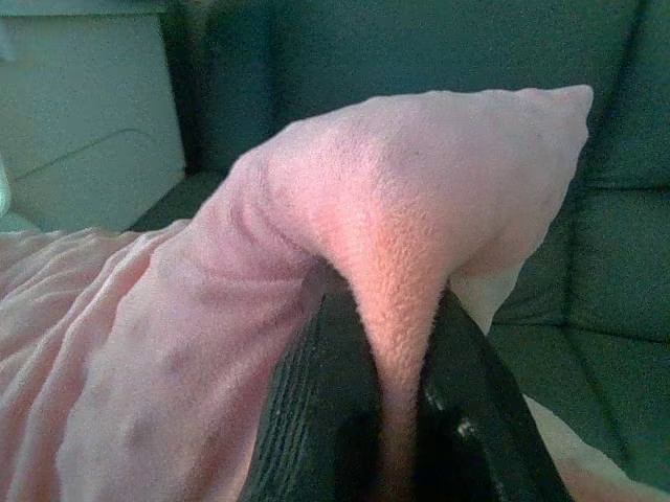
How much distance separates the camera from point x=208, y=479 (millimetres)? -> approx. 82 millimetres
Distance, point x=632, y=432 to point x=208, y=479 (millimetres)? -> approx. 668 millimetres
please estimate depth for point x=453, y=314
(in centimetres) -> approx. 6.6 centimetres
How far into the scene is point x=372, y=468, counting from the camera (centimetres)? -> approx. 6.1 centimetres
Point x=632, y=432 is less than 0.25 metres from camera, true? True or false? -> false
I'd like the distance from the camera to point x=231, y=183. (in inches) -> approx. 4.5 inches
